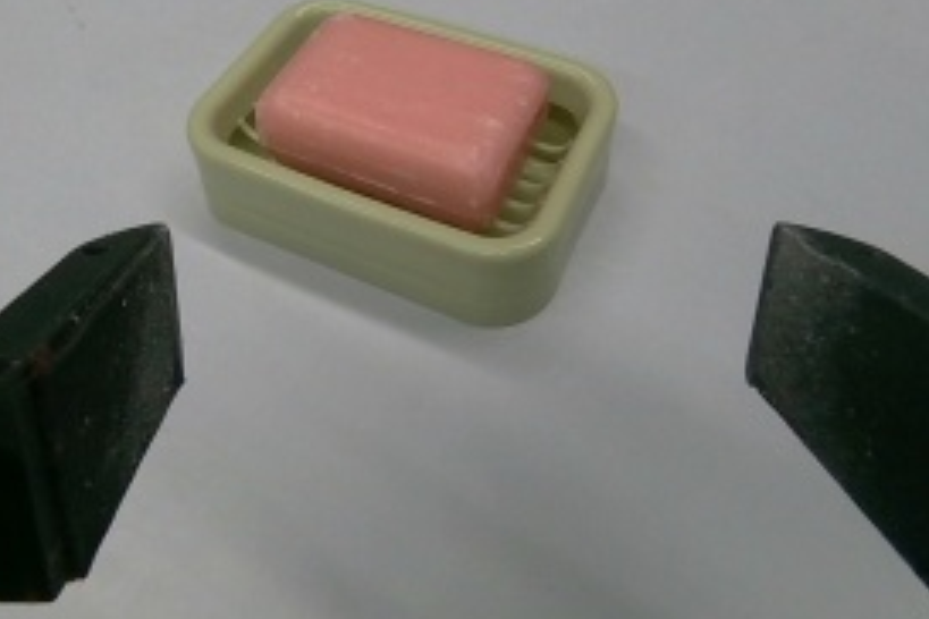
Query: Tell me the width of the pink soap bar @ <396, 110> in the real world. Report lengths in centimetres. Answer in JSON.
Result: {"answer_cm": 7.5}
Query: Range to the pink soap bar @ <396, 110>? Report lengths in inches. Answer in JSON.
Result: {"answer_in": 8.3}
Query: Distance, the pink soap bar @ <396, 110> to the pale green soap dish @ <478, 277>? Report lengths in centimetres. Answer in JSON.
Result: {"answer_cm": 5.3}
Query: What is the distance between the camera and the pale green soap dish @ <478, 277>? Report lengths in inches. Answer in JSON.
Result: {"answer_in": 7.9}
